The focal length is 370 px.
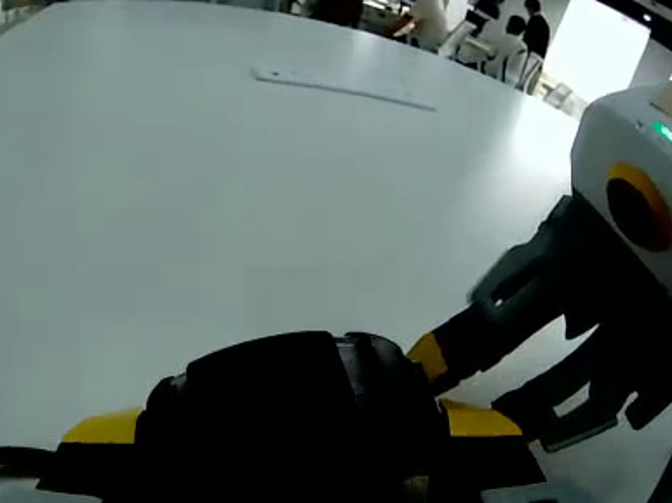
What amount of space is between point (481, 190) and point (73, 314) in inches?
15.14

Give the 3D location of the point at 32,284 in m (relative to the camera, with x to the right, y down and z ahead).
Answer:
(-0.165, 0.022, 0.151)

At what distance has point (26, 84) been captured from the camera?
0.958 ft

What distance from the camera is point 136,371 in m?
0.147

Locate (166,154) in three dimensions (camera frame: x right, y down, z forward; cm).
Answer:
(-13.7, -7.8, 26.8)

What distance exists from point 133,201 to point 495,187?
373 mm

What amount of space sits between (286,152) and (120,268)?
7.25 inches

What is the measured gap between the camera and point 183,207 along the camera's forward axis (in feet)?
0.762

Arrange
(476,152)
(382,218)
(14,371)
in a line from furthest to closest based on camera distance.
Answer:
(476,152) > (382,218) > (14,371)

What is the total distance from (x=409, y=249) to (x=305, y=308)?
10.2 cm

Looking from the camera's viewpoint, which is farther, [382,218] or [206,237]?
[382,218]

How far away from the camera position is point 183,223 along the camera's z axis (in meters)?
0.222

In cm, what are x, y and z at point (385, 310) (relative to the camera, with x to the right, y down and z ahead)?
(3.0, 3.6, 22.2)

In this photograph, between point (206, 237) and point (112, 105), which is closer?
point (206, 237)

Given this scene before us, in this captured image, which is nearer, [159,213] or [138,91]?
[159,213]

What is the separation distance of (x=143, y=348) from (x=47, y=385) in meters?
0.053

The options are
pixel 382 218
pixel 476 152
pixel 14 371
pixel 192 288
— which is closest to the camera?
pixel 14 371

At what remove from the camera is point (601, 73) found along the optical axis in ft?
14.001

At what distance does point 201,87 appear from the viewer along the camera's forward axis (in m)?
0.374

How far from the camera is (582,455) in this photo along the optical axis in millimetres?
172

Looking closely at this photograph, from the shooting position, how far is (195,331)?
17.3 centimetres

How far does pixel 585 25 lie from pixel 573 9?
362 millimetres

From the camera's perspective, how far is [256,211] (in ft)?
0.824
